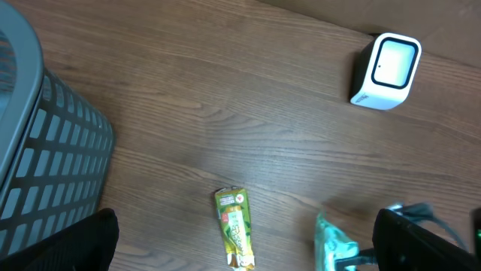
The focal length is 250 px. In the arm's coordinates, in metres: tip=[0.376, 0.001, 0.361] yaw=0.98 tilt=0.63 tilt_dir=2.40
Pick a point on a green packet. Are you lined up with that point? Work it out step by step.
Green packet: pixel (231, 196)
Where the gripper would land if lowered vertically: (219, 187)
Offset right in the picture ≈ 0.019 m
Offset up in the picture ≈ -0.012 m
Picture right, in the arm's axes = (cos(yaw), sin(yaw)) = (cos(0.98), sin(0.98)) = (0.557, 0.830)
Picture up, in the arm's axes = (-sin(yaw), cos(yaw)) = (-0.830, 0.557)
Move = offset right × picture right + offset up × picture up = 0.019 × (0.557, 0.830) + (-0.012) × (-0.830, 0.557) = (0.021, 0.009) m
Goal = tip + move = (0.376, 0.001) + (0.021, 0.009) = (0.397, 0.010) m
Distance to move = √(0.021² + 0.009²) = 0.023 m
Lined up (within 0.02 m)? 0.023 ≥ 0.02, so no
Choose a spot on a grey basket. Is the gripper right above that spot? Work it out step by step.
Grey basket: pixel (57, 138)
Where the gripper would land if lowered vertically: (219, 187)
Offset right in the picture ≈ -0.174 m
Offset up in the picture ≈ 0.057 m
Picture right, in the arm's axes = (cos(yaw), sin(yaw)) = (cos(0.98), sin(0.98)) = (0.557, 0.830)
Picture up, in the arm's axes = (-sin(yaw), cos(yaw)) = (-0.830, 0.557)
Move = offset right × picture right + offset up × picture up = -0.174 × (0.557, 0.830) + 0.057 × (-0.830, 0.557) = (-0.144, -0.113) m
Goal = tip + move = (0.376, 0.001) + (-0.144, -0.113) = (0.232, -0.112) m
Distance to move = √((-0.144)² + (-0.113)²) = 0.183 m
Lined up (within 0.02 m)? 0.183 ≥ 0.02, so no
